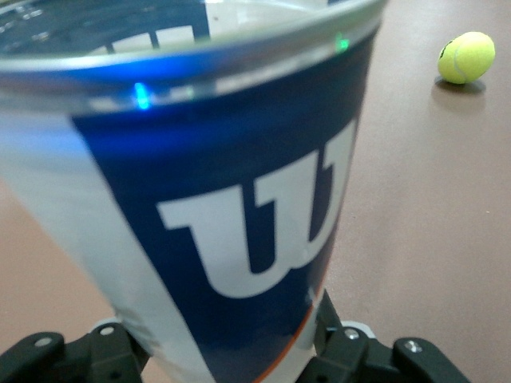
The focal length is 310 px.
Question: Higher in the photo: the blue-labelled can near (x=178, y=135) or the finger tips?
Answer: the blue-labelled can near (x=178, y=135)

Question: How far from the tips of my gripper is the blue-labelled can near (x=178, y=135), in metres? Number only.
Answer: 0.134

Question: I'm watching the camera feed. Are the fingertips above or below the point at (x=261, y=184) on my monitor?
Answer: below

